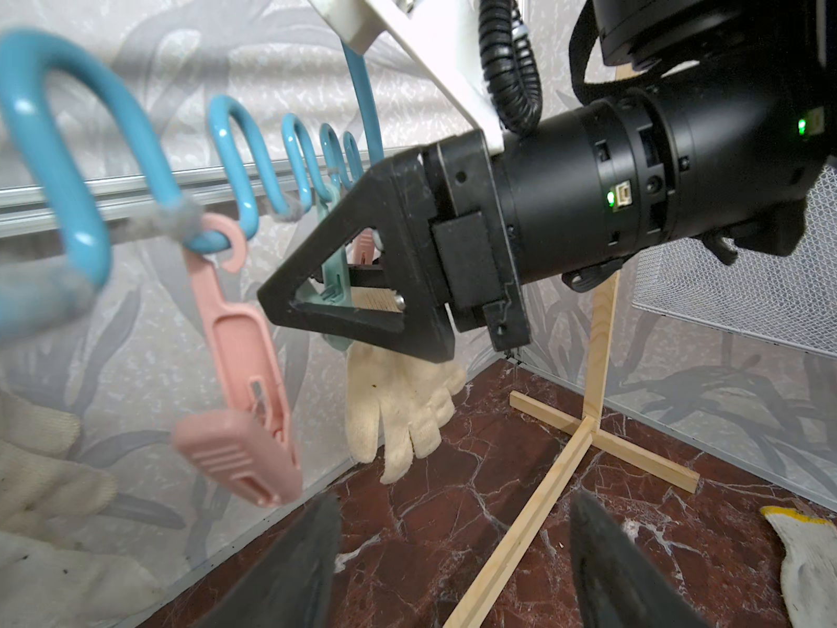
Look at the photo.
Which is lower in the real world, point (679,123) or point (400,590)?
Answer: point (400,590)
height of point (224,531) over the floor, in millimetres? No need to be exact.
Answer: 0 mm
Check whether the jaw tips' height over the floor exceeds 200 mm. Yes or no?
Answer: yes
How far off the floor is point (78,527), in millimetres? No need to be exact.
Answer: 105 mm
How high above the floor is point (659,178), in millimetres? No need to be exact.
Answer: 389 mm
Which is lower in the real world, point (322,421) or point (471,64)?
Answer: point (322,421)
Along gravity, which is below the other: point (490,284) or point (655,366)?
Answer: point (655,366)
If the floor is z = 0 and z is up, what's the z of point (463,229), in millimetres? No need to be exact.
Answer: 383 mm
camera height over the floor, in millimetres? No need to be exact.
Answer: 407 mm
